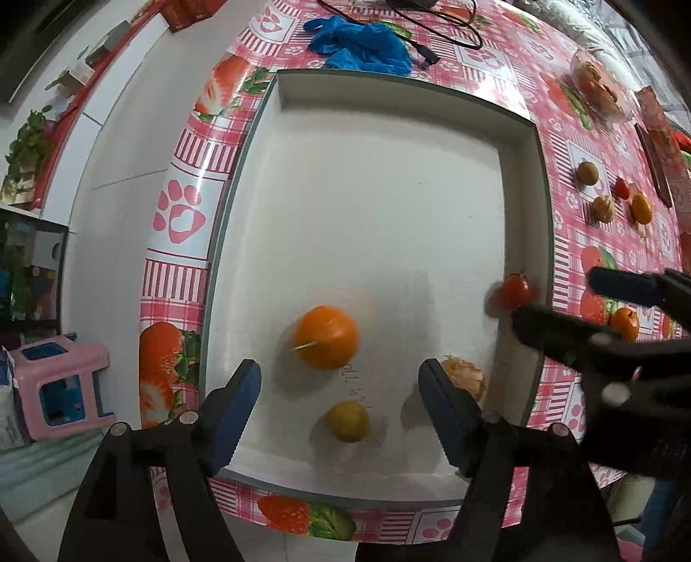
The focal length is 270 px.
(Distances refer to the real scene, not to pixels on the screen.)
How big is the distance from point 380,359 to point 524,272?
4.75 inches

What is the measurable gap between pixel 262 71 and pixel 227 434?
27.4 centimetres

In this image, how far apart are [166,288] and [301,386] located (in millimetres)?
113

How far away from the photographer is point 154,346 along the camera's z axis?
5.75 inches

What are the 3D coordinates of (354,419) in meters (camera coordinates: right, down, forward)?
(0.009, 0.072, 0.140)

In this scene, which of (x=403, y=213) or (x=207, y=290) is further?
(x=403, y=213)

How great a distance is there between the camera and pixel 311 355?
5.42 inches

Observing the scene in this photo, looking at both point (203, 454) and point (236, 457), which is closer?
point (203, 454)

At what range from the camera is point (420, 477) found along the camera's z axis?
156 mm

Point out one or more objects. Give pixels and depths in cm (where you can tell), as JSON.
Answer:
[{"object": "small yellow fruit", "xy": [347, 420], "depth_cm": 14.0}, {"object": "pink stool", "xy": [56, 384]}, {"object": "red tomato", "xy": [515, 291], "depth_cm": 14.6}, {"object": "peeled tan fruit", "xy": [467, 376], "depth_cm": 14.1}, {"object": "white tray", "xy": [388, 182], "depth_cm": 16.7}, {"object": "black cable", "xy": [445, 30]}]

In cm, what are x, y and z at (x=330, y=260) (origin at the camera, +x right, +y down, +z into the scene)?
(-0.6, -2.1, 16.6)

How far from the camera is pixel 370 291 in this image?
16.4 centimetres

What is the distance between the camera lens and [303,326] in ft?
0.456

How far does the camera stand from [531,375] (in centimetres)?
13.3

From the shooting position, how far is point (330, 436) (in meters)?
0.162

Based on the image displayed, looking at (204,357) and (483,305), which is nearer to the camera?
(204,357)

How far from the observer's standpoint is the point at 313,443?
16.2 cm

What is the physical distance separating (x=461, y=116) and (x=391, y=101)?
0.057 metres
